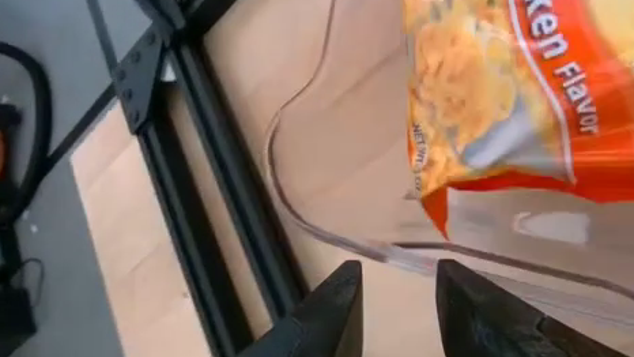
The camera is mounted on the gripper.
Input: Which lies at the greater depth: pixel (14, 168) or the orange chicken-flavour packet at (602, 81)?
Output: pixel (14, 168)
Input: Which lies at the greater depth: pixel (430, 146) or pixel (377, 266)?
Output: pixel (377, 266)
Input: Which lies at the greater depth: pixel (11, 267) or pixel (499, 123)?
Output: pixel (11, 267)
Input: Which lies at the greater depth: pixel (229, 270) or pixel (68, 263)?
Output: pixel (68, 263)
